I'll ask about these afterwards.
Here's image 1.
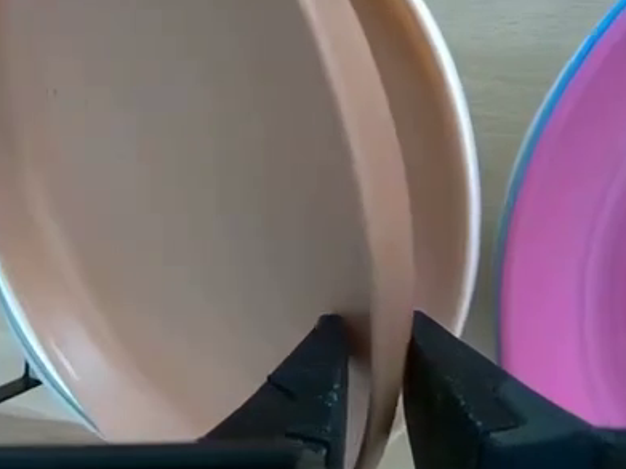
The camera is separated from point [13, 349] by 43.9cm.
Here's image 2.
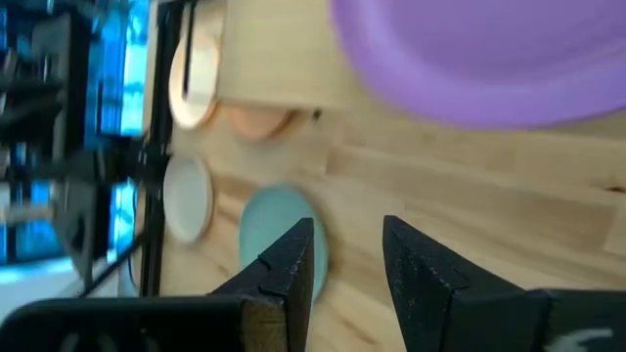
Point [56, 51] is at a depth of 84.6cm.
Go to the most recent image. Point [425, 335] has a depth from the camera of 7.3cm.
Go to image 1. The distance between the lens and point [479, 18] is 29.5cm.
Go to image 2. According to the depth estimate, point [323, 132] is 43.0cm from the camera.
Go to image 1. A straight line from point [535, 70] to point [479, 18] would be 4.3cm long.
